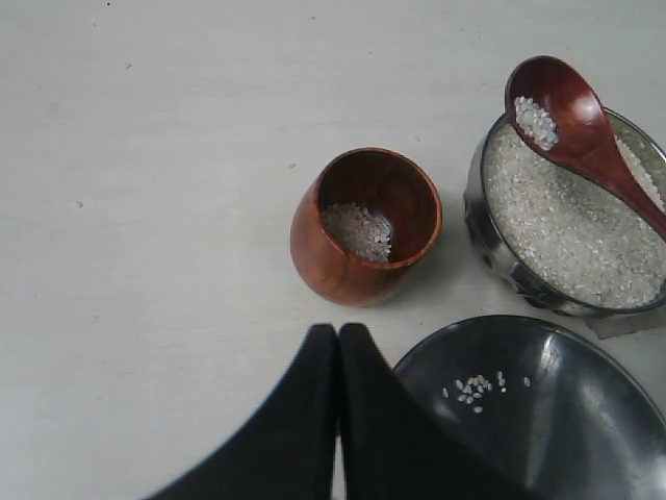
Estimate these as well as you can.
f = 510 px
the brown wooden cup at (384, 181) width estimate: 2.4 inches.
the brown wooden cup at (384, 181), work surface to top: 3.1 inches.
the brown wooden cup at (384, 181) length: 3.4 inches.
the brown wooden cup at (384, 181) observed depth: 11.2 inches.
